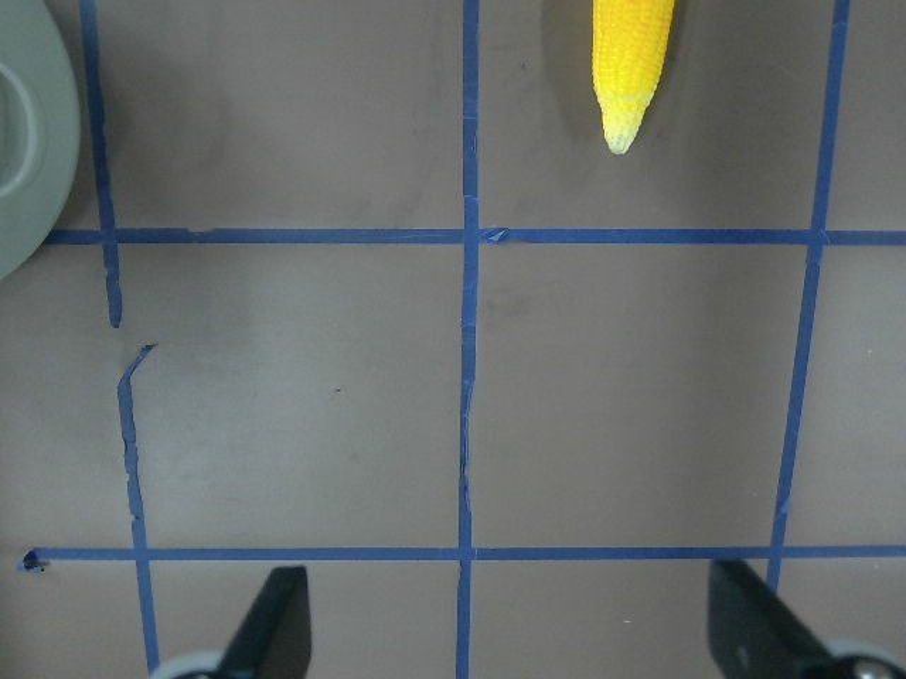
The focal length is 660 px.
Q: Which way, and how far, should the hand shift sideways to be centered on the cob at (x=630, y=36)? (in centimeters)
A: right by 8.6 cm
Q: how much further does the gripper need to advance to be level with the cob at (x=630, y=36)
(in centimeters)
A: 24.0 cm
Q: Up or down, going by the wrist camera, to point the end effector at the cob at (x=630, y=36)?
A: up
